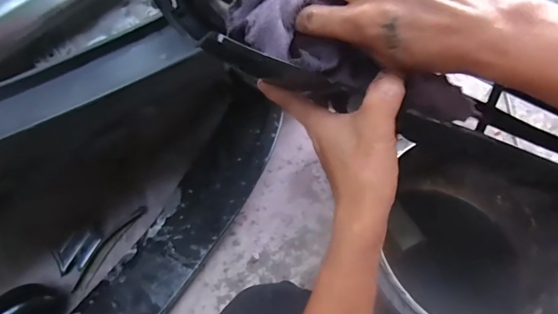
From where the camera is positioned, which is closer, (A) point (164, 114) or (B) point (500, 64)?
(B) point (500, 64)

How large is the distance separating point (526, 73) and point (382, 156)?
0.345 ft

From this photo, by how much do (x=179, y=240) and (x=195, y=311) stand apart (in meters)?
0.155

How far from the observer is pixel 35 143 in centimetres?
79.2

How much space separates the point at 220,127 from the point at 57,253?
1.574 feet

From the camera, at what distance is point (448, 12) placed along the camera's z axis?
249mm

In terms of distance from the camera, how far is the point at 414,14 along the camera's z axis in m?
0.252

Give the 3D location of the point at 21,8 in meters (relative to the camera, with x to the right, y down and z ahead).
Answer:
(-0.355, -0.205, 0.511)

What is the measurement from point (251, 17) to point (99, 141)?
2.369 ft

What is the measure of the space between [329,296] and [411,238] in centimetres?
39.7

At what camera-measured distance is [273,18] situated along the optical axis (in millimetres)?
284

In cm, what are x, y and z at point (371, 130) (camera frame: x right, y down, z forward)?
(7.0, -2.0, 28.0)

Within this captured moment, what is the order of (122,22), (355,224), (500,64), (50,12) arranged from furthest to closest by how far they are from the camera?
(122,22), (50,12), (355,224), (500,64)

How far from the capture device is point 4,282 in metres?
0.847

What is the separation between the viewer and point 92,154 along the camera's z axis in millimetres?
886

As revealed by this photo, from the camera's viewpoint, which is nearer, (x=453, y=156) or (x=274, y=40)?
(x=274, y=40)

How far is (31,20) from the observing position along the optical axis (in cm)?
52.5

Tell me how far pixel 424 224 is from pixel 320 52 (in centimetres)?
46.6

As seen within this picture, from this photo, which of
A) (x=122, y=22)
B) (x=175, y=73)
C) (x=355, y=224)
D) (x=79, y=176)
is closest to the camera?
(x=355, y=224)

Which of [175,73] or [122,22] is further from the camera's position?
[175,73]

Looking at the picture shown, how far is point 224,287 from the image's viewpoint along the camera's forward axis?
824 millimetres

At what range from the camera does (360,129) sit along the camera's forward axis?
0.288 meters

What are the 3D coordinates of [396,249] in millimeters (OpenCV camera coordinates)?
(201, 158, 635)
